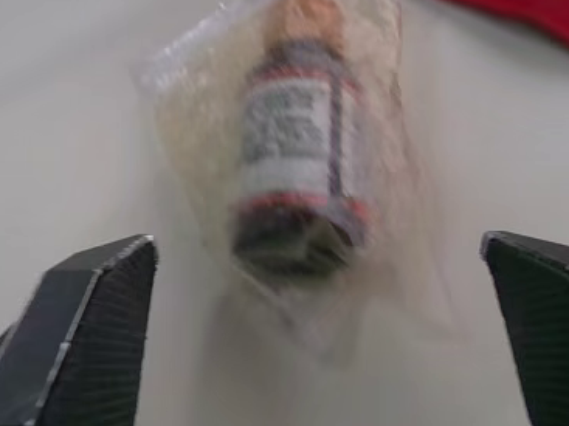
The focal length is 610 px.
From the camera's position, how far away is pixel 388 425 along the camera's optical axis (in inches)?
4.11

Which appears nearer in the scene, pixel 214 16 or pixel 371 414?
pixel 371 414

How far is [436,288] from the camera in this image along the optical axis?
11.8 cm

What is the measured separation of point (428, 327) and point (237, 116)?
0.06m

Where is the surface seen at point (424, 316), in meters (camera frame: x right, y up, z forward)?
(0.026, -0.019, 0.115)

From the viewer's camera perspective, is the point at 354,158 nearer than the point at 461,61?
Yes

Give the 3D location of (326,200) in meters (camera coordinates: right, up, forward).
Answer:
(0.007, 0.002, 0.106)

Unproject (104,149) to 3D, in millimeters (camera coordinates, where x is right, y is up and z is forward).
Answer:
(-41, 15, 138)

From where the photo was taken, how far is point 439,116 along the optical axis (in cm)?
14.3

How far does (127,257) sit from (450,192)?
7.3 centimetres

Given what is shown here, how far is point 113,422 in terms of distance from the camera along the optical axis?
0.07 meters

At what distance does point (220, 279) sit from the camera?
0.396ft

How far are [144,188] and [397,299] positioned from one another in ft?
0.19

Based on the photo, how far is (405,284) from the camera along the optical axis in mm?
119

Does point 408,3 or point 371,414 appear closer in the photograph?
point 371,414

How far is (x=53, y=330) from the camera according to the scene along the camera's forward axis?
2.54 inches

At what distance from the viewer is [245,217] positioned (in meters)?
0.11

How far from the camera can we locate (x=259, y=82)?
0.426 ft

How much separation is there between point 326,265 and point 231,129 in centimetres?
3.8

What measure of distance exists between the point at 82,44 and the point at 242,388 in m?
0.10

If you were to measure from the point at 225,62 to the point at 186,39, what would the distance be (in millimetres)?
15
